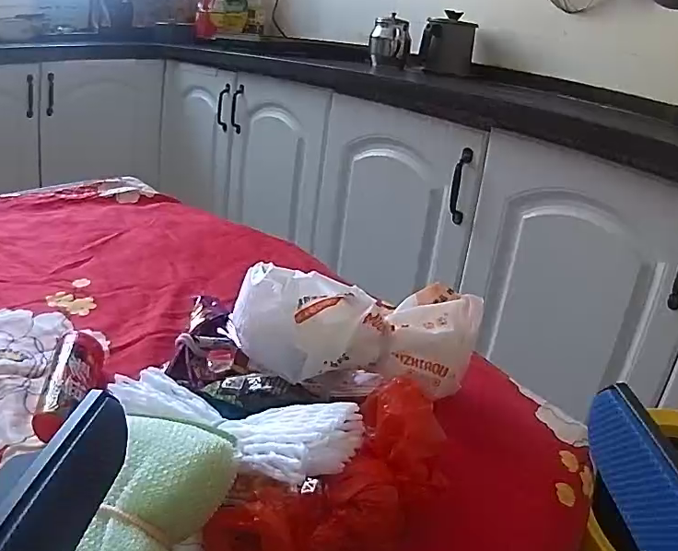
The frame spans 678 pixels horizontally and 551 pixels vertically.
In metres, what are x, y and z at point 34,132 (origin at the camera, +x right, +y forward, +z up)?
(-0.912, 1.483, 0.416)

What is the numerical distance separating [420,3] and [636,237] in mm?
1176

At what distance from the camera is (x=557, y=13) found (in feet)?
4.129

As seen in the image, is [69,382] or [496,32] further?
[496,32]

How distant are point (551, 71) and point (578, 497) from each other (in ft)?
4.124

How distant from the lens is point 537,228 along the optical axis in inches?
32.62

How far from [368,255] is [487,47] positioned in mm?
748

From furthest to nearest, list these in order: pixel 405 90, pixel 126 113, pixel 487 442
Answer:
pixel 126 113
pixel 405 90
pixel 487 442

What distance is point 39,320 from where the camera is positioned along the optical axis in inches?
16.22

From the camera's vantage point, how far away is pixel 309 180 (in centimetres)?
123.5

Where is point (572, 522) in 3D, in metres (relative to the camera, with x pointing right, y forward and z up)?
(0.144, 0.309, -0.156)

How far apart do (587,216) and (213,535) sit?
0.700 metres

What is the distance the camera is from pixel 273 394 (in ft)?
1.006

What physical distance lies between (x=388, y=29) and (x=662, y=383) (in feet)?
3.530

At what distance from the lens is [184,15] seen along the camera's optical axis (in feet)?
6.568

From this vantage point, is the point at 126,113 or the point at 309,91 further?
the point at 126,113

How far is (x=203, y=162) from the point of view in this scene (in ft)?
5.221

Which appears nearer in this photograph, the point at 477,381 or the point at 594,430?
the point at 594,430

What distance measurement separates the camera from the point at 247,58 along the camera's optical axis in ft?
4.203

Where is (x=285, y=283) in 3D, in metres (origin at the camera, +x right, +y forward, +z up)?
(-0.031, 0.322, -0.004)

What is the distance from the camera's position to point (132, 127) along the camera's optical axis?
1.690 m

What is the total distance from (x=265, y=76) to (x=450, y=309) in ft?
3.584

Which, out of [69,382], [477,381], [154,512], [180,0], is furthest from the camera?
[180,0]
